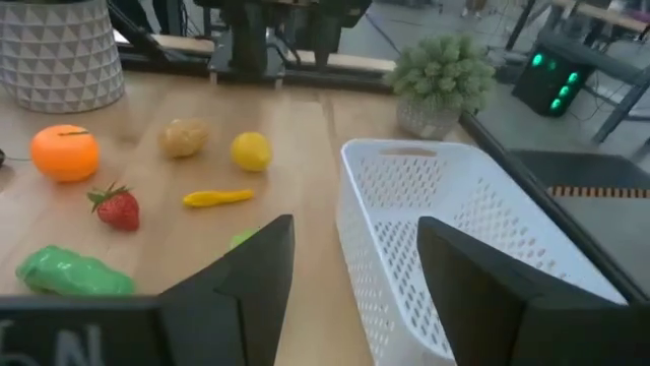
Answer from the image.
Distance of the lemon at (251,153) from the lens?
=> The camera sees the lemon at (251,153) at a depth of 0.357 m.
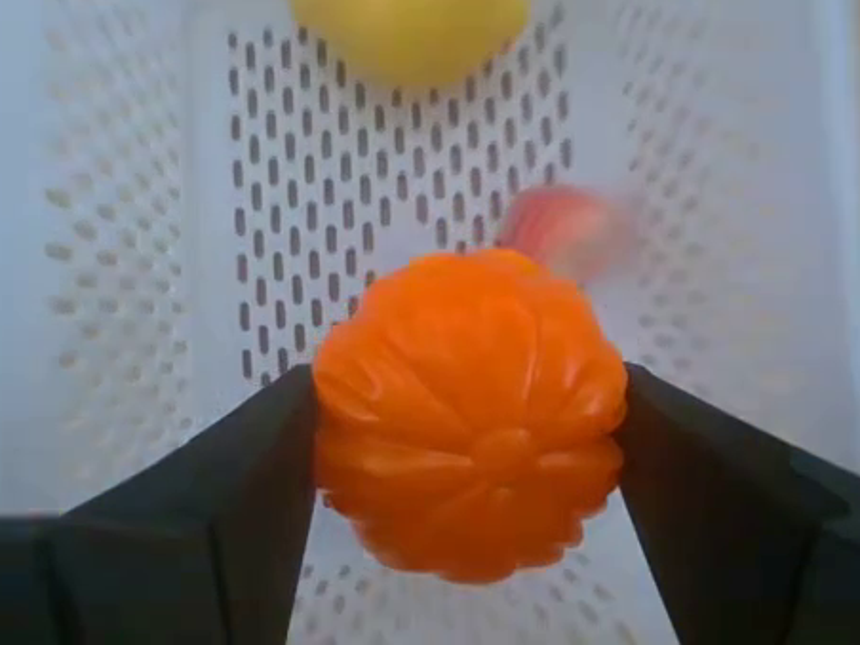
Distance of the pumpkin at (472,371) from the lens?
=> The camera sees the pumpkin at (472,371) at a depth of 0.091 m.
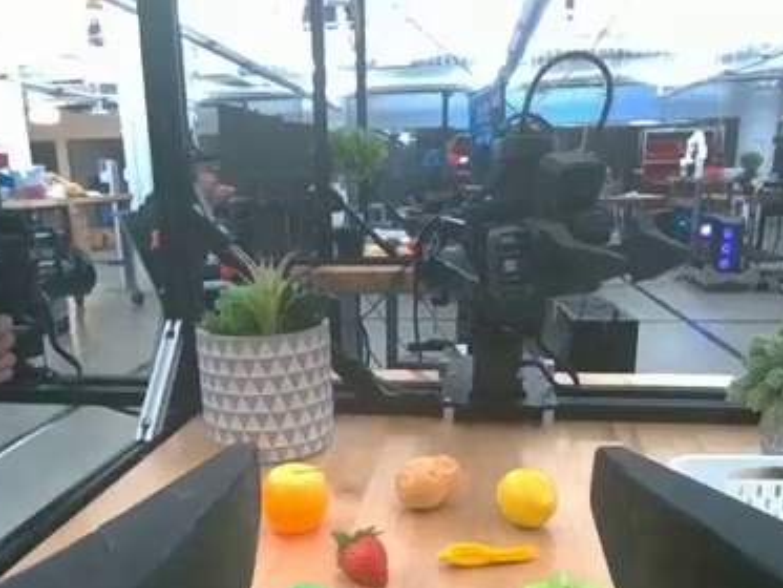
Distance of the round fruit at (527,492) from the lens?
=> The camera sees the round fruit at (527,492) at a depth of 0.509 m.
